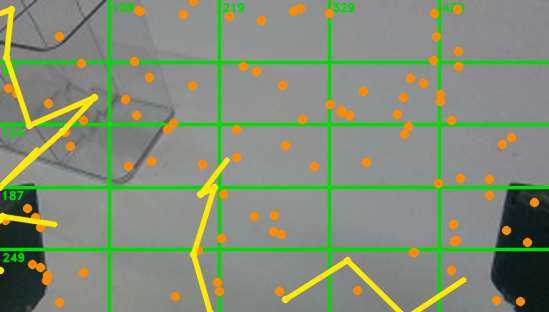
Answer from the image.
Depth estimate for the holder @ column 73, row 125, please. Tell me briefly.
About 20.5cm from the camera.

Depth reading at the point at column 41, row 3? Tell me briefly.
Around 20.4cm.

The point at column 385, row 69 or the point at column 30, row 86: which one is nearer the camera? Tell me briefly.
The point at column 30, row 86 is the nearer one.

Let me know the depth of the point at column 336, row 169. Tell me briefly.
I'd estimate 23.1cm.

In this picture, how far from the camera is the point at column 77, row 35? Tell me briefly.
About 17.9cm.

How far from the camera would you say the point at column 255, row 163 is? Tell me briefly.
About 23.7cm from the camera.

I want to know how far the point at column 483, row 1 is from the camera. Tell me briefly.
It's about 30.6cm away.

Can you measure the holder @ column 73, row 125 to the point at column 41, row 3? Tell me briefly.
Around 5.8cm.

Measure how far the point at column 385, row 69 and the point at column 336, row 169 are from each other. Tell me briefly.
Close to 7.8cm.

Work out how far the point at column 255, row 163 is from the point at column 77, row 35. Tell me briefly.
Around 10.4cm, point to point.

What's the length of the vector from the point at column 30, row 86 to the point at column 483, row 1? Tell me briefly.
Estimated: 26.9cm.

